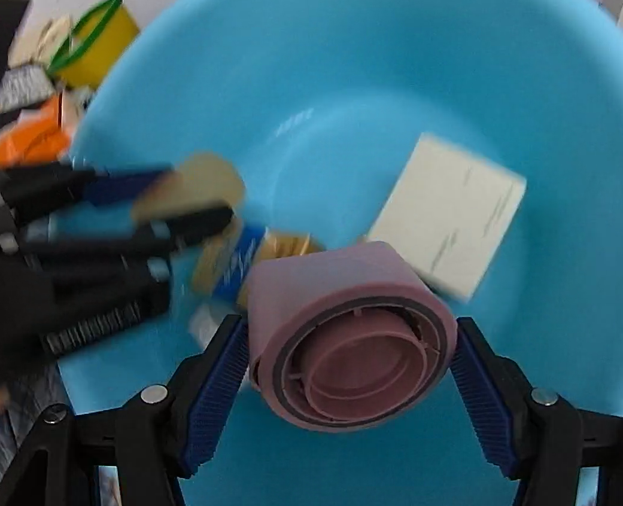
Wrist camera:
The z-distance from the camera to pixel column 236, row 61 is 21 cm.
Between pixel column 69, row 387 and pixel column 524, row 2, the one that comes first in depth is pixel column 524, row 2.
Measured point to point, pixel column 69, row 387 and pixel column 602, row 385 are 23 cm apart.
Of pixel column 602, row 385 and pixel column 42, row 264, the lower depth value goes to pixel column 602, row 385.
